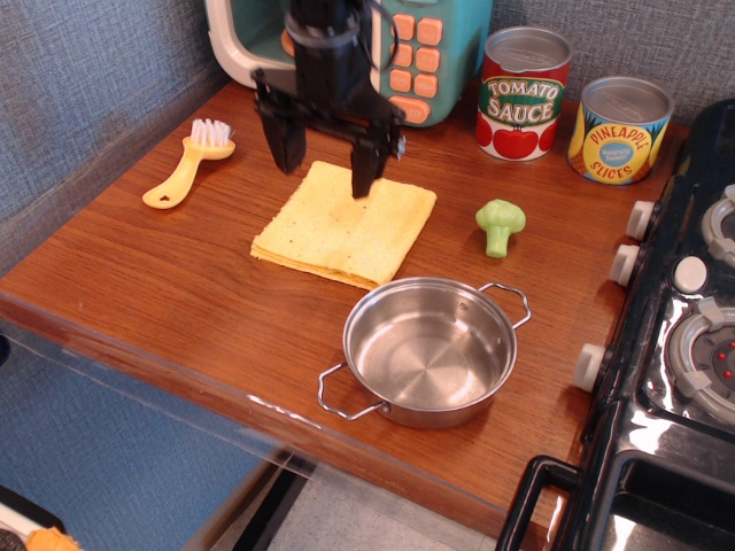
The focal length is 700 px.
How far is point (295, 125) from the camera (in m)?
0.457
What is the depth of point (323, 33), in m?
0.375
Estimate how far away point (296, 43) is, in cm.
37.6
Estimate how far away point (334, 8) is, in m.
0.362
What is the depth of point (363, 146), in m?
0.413
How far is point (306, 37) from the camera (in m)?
0.373
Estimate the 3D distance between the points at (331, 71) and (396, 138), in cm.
5.6
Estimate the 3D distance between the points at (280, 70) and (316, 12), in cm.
7.2
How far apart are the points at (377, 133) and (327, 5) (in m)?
0.081
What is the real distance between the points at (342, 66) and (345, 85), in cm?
1.4
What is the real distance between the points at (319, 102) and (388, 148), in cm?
4.9
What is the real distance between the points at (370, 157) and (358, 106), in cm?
3.1
